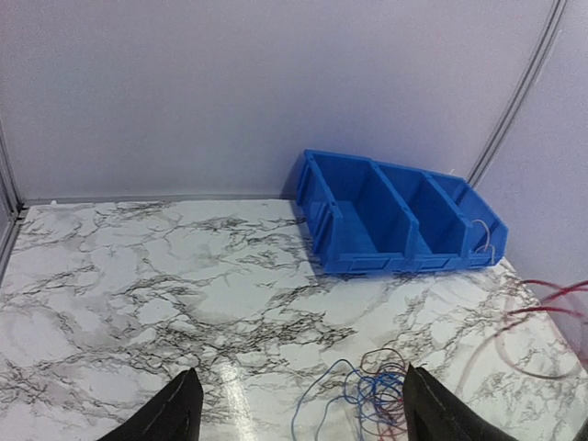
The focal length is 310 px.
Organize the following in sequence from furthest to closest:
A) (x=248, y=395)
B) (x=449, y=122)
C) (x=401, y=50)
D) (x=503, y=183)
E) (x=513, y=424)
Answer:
(x=503, y=183) → (x=449, y=122) → (x=401, y=50) → (x=513, y=424) → (x=248, y=395)

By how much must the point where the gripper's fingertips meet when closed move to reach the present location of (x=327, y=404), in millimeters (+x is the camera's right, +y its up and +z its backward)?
(34, -173, -257)

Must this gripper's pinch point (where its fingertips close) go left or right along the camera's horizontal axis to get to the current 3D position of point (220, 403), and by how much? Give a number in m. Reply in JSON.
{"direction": "left", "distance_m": 0.094}

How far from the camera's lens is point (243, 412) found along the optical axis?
0.318 metres

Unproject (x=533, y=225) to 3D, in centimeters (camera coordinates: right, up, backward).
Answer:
(64.5, 0.3, -69.1)

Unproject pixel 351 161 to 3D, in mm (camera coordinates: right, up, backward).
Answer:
(106, 135, -624)

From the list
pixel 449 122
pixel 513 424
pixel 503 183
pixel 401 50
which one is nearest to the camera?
pixel 513 424

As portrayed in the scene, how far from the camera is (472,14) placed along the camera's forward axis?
488 mm

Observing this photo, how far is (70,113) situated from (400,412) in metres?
0.688

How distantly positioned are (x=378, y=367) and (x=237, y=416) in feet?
0.692

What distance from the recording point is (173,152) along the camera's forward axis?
1.723ft

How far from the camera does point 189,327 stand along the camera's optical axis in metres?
0.384

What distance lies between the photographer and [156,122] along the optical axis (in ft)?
1.562

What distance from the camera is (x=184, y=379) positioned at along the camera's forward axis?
0.083 meters

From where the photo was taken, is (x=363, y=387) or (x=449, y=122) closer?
(x=363, y=387)

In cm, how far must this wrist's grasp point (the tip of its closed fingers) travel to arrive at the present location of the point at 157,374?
31.3

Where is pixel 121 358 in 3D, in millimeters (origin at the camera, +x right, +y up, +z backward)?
(-222, -165, -320)

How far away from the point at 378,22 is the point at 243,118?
308mm

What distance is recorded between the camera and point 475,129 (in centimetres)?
73.0

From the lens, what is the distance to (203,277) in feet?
1.478

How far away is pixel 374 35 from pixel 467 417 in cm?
58.9

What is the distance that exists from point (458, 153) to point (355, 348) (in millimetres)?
636

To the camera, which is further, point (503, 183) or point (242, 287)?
point (503, 183)

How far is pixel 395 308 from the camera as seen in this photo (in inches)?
19.75

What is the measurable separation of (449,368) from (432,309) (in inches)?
4.79

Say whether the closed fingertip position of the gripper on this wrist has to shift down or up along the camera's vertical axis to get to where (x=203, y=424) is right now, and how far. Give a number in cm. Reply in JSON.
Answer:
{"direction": "down", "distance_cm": 17.2}

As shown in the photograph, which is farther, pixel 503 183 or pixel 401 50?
pixel 503 183
